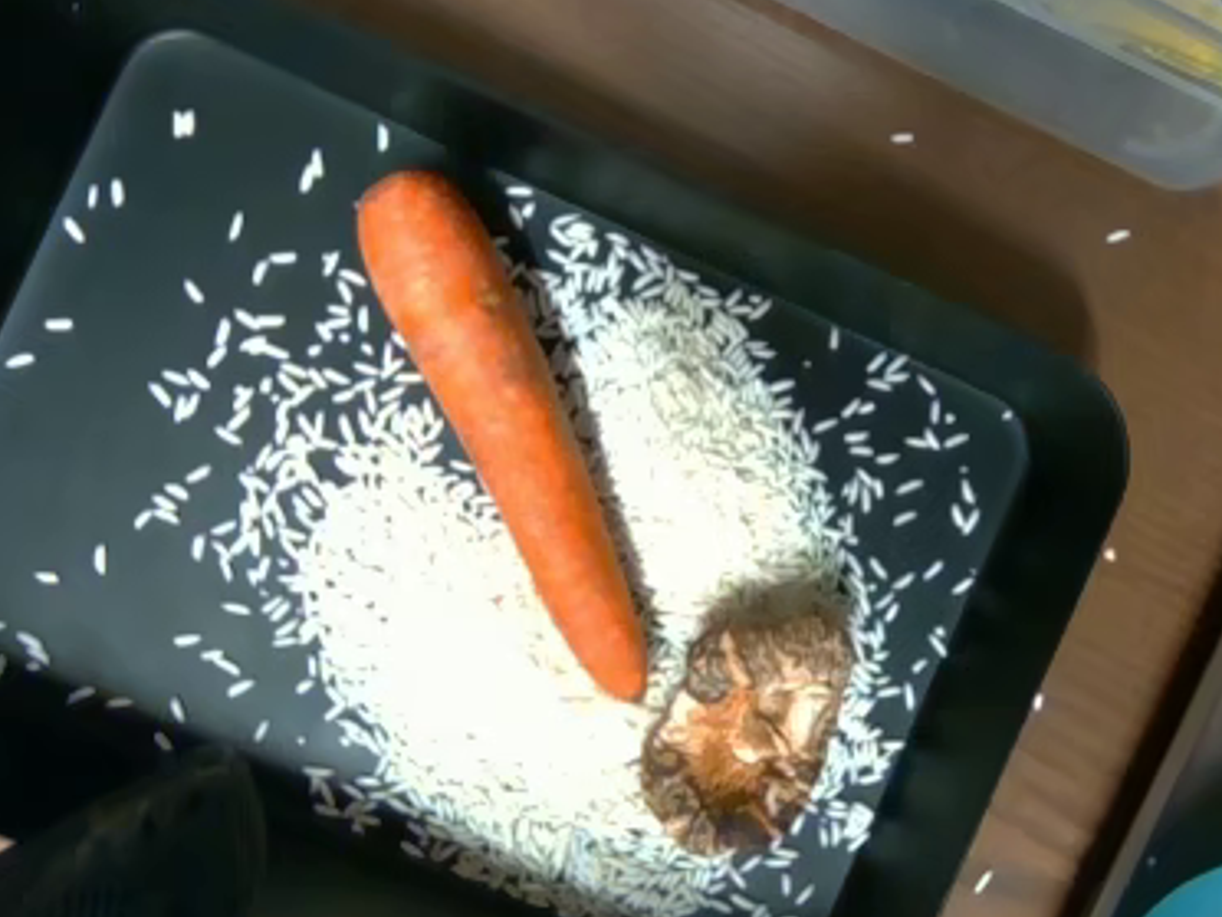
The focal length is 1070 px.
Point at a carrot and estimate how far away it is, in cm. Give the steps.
Position in the image: (454, 310)
Edge pixels: (388, 177), (642, 686)
Size in the image = √((642 − 388)² + (686 − 177)²) = 569 px
Real size ≈ 13.3 cm
Distance = focal length × real size ÷ size in the image = 1070 × 13.3 ÷ 569 = 25.0 cm
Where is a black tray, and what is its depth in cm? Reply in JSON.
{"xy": [106, 24], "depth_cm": 25.1}
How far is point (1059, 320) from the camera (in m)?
0.286
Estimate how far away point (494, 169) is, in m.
0.268
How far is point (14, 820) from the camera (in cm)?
23.1
